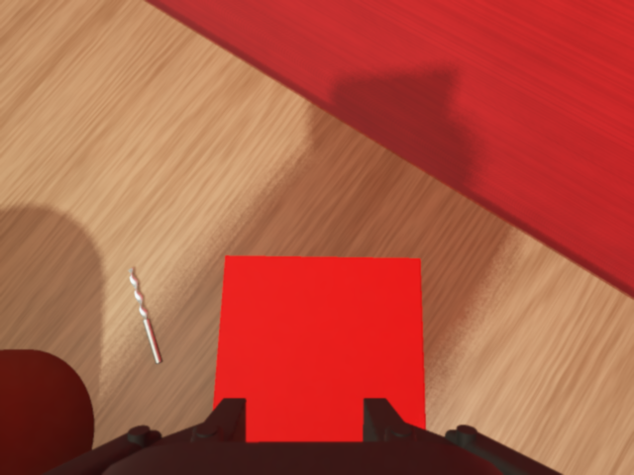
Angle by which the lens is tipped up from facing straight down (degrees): 14 degrees
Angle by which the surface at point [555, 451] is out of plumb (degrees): 90 degrees
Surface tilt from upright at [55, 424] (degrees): 2 degrees
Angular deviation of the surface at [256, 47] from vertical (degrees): 0 degrees
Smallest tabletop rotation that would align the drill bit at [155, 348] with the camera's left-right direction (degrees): 67 degrees
